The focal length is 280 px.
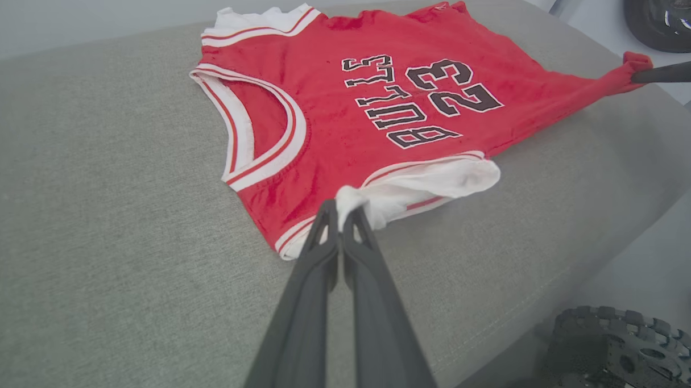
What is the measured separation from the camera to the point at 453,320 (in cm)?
21.3

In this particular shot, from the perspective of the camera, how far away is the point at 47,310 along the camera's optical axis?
17.4 centimetres

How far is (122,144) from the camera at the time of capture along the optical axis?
0.798ft

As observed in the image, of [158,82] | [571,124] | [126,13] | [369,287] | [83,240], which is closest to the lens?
[369,287]

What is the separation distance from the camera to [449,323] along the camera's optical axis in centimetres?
21.1

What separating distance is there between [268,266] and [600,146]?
398mm

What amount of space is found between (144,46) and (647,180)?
0.633 m

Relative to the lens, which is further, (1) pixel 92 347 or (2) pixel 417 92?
(2) pixel 417 92

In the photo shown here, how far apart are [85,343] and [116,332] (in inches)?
0.73

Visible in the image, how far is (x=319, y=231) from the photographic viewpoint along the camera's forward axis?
0.294ft

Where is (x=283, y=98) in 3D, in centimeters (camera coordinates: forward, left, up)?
(28.1, 6.2, 9.7)

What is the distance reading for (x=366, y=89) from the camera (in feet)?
1.012

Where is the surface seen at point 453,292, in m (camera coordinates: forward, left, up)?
(0.220, -0.085, -0.078)

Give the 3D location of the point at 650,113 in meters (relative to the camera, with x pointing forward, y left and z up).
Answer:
(0.375, -0.448, 0.117)

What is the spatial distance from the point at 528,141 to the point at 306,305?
329 mm

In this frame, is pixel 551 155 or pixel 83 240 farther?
pixel 551 155

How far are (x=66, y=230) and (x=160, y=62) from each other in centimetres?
21.4

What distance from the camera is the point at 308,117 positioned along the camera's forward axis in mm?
276

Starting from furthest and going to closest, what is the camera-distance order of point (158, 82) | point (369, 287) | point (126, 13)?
point (126, 13) > point (158, 82) > point (369, 287)

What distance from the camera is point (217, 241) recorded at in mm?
208

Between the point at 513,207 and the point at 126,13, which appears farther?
the point at 126,13

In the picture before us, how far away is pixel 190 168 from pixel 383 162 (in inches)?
6.54

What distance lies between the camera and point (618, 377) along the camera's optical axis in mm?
375
